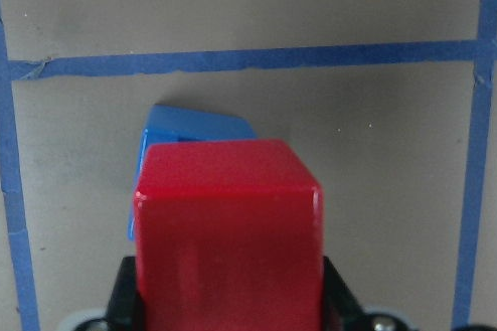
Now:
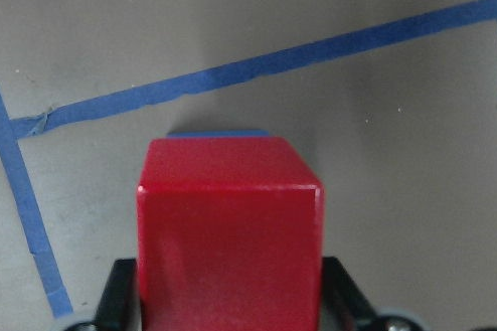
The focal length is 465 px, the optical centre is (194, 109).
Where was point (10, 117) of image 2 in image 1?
[9, 57]
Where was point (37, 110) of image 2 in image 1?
[36, 56]
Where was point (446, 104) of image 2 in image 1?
[413, 129]
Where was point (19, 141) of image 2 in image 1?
[13, 82]
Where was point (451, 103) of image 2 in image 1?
[417, 129]
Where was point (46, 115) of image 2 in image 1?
[44, 63]
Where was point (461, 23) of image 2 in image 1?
[441, 58]
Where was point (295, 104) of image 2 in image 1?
[277, 101]
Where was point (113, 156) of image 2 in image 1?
[99, 115]
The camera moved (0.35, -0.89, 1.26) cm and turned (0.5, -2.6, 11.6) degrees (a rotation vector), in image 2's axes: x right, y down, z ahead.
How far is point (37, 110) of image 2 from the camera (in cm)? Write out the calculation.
Same point in image 1: (36, 56)
Lens distortion: small
Corrected for the turn = (36, 56) rotated by (-0.5, 2.6, -11.6) degrees = (52, 91)
Disparity in y = 91 - 110 = -19 px
Pixels from centre = 91 - 109 = -18 px
Depth = (focal length * move down - pixels from centre * move ahead) / disparity = (465 * (-0.89) - (-18) * 1.26) / (-19) = (-413.85 - (-22.68)) / (-19) = -391.17 / (-19) = 20.6 cm
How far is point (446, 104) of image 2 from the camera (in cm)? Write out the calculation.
Same point in image 1: (413, 129)
Lens distortion: small
Corrected for the turn = (413, 129) rotated by (-0.5, 2.6, -11.6) degrees = (439, 86)
Disparity in y = 86 - 104 = -18 px
Pixels from centre = 86 - 109 = -23 px
Depth = (focal length * move down - pixels from centre * move ahead) / disparity = (465 * (-0.89) - (-23) * 1.26) / (-18) = (-413.85 - (-28.98)) / (-18) = -384.87 / (-18) = 21.4 cm
